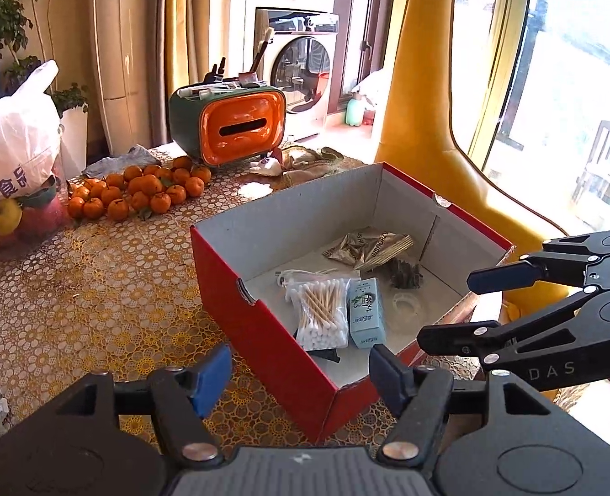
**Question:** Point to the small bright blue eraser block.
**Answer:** Not in view.

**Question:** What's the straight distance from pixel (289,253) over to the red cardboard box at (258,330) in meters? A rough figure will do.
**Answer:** 0.18 m.

